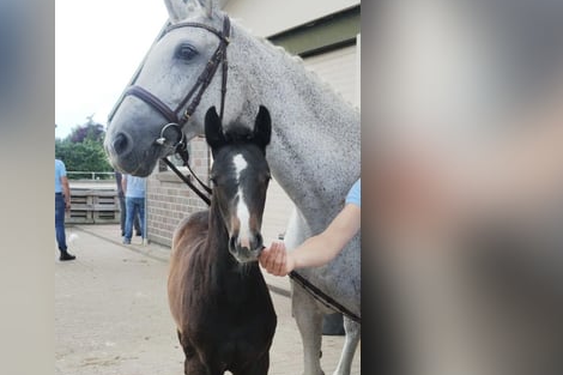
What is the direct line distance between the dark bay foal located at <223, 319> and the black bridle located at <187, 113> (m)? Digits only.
0.59
